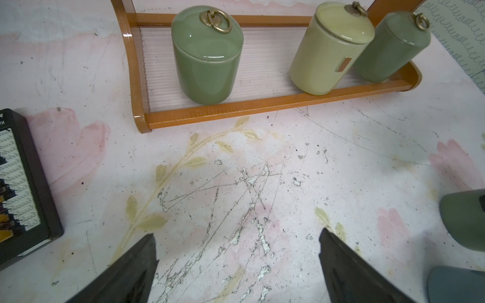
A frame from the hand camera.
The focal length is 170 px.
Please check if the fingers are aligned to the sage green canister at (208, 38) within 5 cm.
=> no
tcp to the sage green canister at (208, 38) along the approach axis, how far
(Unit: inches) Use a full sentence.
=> Along the tool axis, the sage green canister at (208, 38) sits beyond the tool tip by 5.0 in.
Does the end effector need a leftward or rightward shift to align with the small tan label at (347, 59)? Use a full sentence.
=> The lateral correction needed for the small tan label at (347, 59) is to the right.
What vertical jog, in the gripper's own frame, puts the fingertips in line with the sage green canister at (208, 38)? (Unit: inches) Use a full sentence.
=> For the arm to point straight at the sage green canister at (208, 38), its up/down shift in the tool frame is 4.0 in up.
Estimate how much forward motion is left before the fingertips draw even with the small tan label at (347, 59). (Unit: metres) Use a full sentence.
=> In the gripper's forward direction, the gap from the tips to the small tan label at (347, 59) measures 0.177 m.
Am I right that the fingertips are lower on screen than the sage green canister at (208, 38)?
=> Yes.
